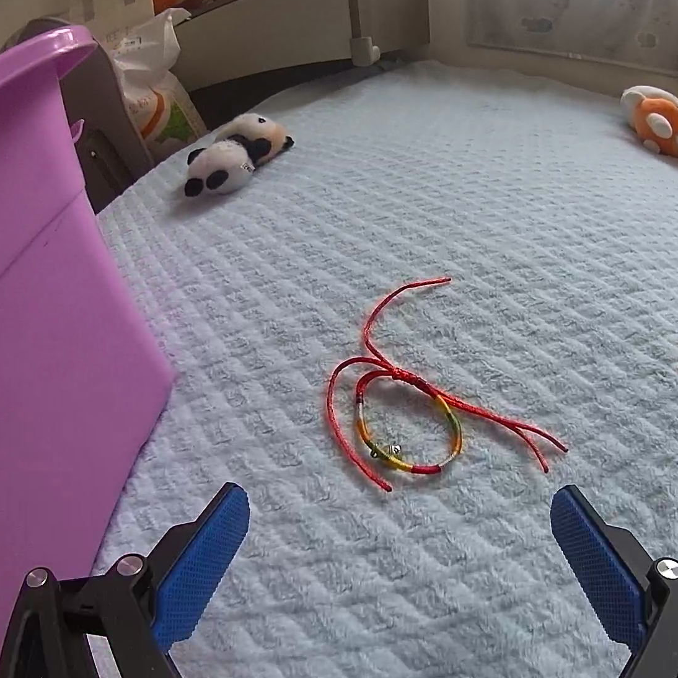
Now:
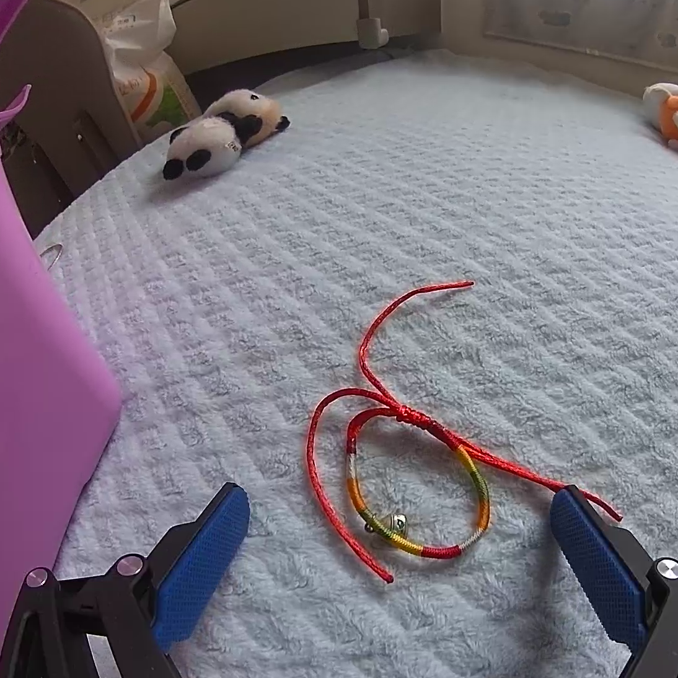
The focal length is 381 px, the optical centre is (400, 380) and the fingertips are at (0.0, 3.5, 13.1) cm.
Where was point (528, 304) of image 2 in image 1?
[494, 294]
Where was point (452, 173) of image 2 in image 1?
[436, 188]
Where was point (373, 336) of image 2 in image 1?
[374, 321]
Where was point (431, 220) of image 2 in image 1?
[417, 230]
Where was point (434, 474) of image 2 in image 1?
[420, 416]
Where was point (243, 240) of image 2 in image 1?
[265, 250]
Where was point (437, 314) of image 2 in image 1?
[422, 303]
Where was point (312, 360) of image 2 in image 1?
[328, 340]
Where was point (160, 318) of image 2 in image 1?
[201, 313]
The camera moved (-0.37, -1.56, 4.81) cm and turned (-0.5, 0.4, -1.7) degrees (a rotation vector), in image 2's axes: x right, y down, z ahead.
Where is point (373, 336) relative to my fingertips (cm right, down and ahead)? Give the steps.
Match in image 1: (374, 321)
Lens distortion: small
Corrected for the turn = (374, 321) rotated by (0.5, -0.4, 1.7) degrees = (373, 317)
Shift in y = 317 − 336 = -19 px
Pixels from centre = 317 − 380 = -63 px
Depth = (focal length × move down − pixels from centre × move ahead) / shift = (381 × (-1.56) − (-63) × 4.81) / (-19) = (-594.36 − (-303.03)) / (-19) = -291.33 / (-19) = 15.3 cm
Right of the camera = (x − centre x) × depth / focal length = (373 − 400) × 15.3 / 381 = -1.1 cm
Down from the camera = (y − centre y) × depth / focal length = (336 − 380) × 15.3 / 381 = -1.8 cm
From the fingertips = (right, down, depth) − fingertips = (-1.1, -1.8, 15.3) − (0.0, 3.5, 13.1) = (-1.1, -5.3, 2.2) cm
If I closed now, would that point be between the fingertips? no
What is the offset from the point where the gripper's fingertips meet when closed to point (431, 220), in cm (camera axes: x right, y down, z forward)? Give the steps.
Match in image 1: (417, 230)
Lens distortion: small
Corrected for the turn = (417, 230) rotated by (0.5, -0.4, 1.7) degrees = (419, 227)
Shift in x = 419 − 431 = -12 px
Pixels from centre = 419 − 400 = 19 px
Depth = (focal length × move right − pixels from centre × move ahead) / shift = (381 × (-0.37) − 19 × 4.81) / (-12) = (-140.97 − 91.39) / (-12) = -232.36 / (-12) = 19.4 cm
Right of the camera ≈ 1.6 cm
Down from the camera ≈ -8.6 cm
From the fingertips = (right, down, depth) − fingertips = (1.6, -8.6, 19.4) − (0.0, 3.5, 13.1) = (1.6, -12.1, 6.3) cm
If I closed now, would that point be between the fingertips? no
